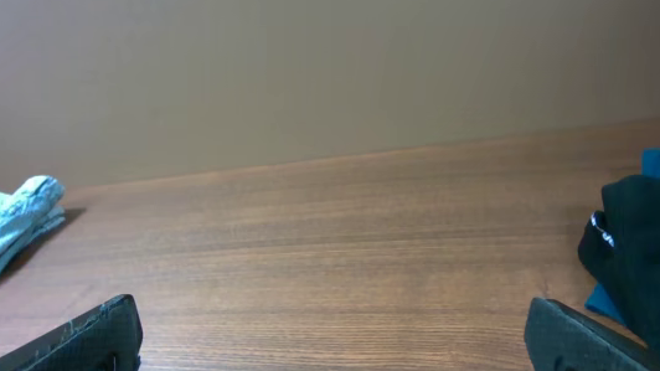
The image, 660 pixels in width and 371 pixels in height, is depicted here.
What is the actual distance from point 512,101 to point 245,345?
463 mm

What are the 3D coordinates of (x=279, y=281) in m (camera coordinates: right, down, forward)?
(-0.049, 0.095, 0.406)

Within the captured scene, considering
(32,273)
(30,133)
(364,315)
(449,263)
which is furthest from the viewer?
(30,133)

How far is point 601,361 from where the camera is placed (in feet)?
0.23

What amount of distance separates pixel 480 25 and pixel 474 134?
15.7cm

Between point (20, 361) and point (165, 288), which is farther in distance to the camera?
point (165, 288)

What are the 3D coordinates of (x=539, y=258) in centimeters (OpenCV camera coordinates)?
(18.5, 6.5, 35.2)

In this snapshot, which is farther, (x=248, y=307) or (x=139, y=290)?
(x=139, y=290)

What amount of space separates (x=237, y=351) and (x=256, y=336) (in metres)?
0.02

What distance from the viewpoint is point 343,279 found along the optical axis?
0.39 metres

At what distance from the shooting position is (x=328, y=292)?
377 millimetres

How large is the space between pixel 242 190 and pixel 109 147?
11.70 inches

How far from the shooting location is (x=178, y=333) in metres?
0.38

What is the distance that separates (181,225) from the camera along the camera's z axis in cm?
55.8

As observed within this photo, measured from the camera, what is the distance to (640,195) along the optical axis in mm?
319

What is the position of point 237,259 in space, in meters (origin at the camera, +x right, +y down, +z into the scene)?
(-0.102, 0.083, 0.455)

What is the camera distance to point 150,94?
65.4cm

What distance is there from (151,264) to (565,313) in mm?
485

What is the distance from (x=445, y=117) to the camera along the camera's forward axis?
583 mm

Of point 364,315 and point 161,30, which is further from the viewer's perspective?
point 161,30

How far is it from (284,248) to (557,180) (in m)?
0.32

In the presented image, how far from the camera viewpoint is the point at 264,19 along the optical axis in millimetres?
554

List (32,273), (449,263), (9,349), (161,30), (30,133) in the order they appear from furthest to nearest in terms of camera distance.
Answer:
(30,133), (161,30), (32,273), (9,349), (449,263)
